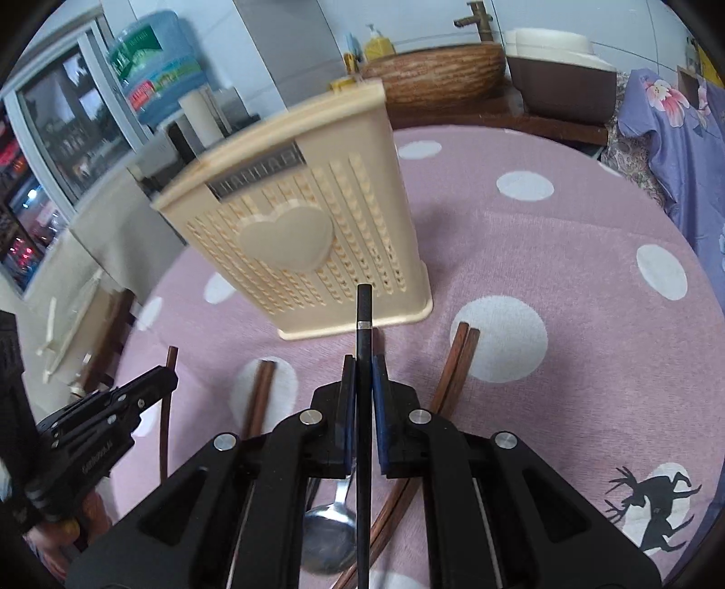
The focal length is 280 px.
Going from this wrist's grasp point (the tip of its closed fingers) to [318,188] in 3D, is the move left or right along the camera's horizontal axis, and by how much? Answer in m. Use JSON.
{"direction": "left", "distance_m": 0.022}

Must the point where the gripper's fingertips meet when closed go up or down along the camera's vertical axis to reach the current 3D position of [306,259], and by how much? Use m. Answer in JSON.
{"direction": "up", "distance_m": 0.055}

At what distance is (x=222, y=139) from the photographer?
58.0 centimetres

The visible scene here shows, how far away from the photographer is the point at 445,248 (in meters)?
0.24

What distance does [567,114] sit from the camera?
329 millimetres

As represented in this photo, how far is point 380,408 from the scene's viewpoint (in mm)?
81

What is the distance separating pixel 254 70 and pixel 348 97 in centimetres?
74.1

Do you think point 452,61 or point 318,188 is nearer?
point 318,188

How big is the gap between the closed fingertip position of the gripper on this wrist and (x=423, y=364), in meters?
0.07

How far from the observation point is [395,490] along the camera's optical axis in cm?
13.1

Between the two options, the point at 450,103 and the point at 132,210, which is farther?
the point at 132,210

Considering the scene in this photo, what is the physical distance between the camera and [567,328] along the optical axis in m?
0.16

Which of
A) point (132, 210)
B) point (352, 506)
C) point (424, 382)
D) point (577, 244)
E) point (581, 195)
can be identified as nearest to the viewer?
point (352, 506)

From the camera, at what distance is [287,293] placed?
0.617 feet

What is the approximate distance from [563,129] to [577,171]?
0.22 meters

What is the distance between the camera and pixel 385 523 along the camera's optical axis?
0.12 metres

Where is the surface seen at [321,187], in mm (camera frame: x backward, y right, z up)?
(-122, -19, 49)

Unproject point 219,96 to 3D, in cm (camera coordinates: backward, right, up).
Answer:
(-60.9, -43.7, 59.8)

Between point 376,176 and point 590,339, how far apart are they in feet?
0.58

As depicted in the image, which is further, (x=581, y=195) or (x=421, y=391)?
(x=581, y=195)

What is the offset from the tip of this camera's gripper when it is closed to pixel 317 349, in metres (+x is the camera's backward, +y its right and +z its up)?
(-0.088, -0.038, -0.009)

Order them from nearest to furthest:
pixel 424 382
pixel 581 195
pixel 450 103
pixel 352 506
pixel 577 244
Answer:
pixel 352 506, pixel 424 382, pixel 577 244, pixel 581 195, pixel 450 103

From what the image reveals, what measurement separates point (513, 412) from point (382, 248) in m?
0.13

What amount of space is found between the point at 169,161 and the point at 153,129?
0.36 meters

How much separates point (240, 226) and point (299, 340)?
0.12 meters

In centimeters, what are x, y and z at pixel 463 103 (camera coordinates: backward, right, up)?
(-49.3, 22.6, 42.5)

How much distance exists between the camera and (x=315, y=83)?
71.7 centimetres
